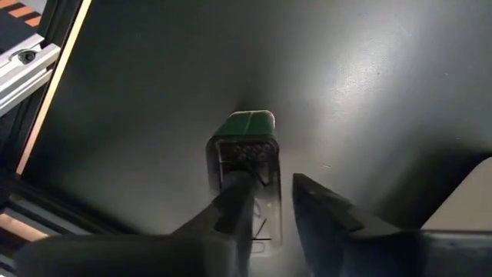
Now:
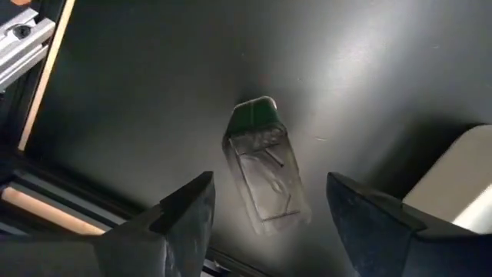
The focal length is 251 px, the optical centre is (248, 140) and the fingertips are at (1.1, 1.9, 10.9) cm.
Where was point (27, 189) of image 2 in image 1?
[20, 215]
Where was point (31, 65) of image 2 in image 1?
[33, 89]
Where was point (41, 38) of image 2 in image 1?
[45, 63]
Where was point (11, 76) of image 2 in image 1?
[11, 101]
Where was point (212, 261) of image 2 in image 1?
out of view
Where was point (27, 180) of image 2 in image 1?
[21, 206]
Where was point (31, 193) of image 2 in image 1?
[23, 219]
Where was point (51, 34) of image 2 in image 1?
[55, 58]
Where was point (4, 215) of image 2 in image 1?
[2, 243]
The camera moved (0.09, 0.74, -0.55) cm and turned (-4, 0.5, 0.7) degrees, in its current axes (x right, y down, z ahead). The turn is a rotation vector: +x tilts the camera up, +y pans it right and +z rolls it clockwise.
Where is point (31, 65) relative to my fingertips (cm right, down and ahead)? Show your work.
Same point in image 1: (33, 89)
Lens distortion: small
Without the rotation = (33, 89) rotated by (4, -0.5, -0.7) degrees = (25, 73)
Disparity in y = 73 − 65 = 8 px, too small to triangulate
Depth ≈ 17.6 cm
Right of the camera ≈ -15.5 cm
Down from the camera ≈ -5.4 cm
From the fingertips = (right, down, depth) − fingertips = (-15.5, -5.4, 17.6) − (1.1, 1.9, 10.9) = (-16.6, -7.3, 6.7) cm
Between the fingers? no
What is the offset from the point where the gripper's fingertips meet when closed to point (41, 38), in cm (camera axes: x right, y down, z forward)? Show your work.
Same point in image 1: (45, 63)
Lens distortion: small
Without the rotation = (45, 63) rotated by (4, -0.5, -0.7) degrees = (35, 45)
Disparity in y = 45 − 38 = 7 px, too small to triangulate
Depth ≈ 17.1 cm
Right of the camera ≈ -14.3 cm
Down from the camera ≈ -7.1 cm
From the fingertips = (right, down, depth) − fingertips = (-14.3, -7.1, 17.1) − (1.1, 1.9, 10.9) = (-15.4, -9.0, 6.2) cm
Between the fingers? no
